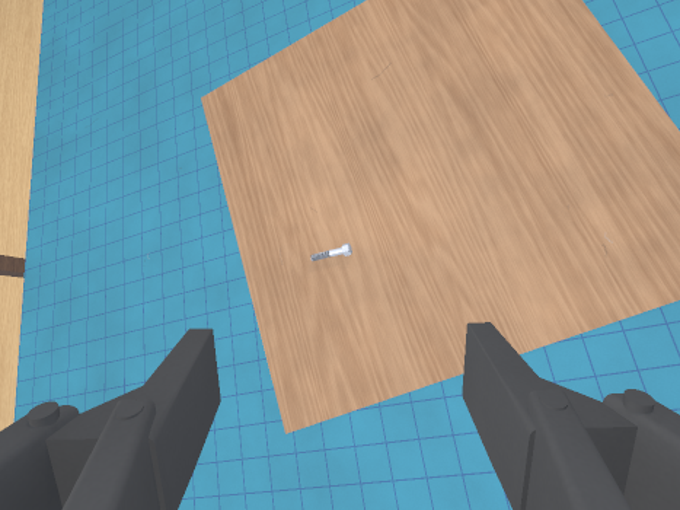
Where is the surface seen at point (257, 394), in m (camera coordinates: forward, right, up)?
(0.307, -0.059, -0.097)

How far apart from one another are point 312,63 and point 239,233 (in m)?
0.153

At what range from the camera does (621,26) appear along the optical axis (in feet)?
0.855

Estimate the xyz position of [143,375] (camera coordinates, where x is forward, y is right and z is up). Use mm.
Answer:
(344, -156, -95)

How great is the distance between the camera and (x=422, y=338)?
0.272 metres

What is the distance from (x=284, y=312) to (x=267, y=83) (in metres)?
0.194

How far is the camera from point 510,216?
26.5 cm

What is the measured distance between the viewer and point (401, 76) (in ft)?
1.012

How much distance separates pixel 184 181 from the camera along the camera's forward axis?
366mm

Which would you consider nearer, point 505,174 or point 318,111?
point 505,174

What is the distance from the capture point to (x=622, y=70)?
0.256 metres

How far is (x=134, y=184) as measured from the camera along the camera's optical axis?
0.386 meters

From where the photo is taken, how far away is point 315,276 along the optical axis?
305 millimetres

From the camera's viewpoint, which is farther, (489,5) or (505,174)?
(489,5)

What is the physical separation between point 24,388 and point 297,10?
1.360 ft

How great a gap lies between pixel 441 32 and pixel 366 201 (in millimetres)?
139
